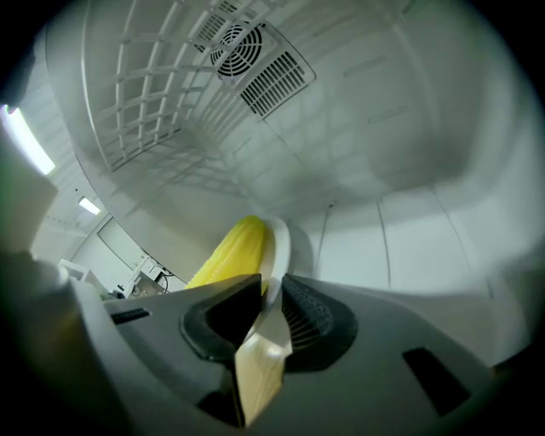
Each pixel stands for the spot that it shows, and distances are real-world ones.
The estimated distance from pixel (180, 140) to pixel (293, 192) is 235 millimetres.
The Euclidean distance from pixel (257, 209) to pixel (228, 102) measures 213 millimetres.
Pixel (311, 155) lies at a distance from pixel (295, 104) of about 72 millimetres.
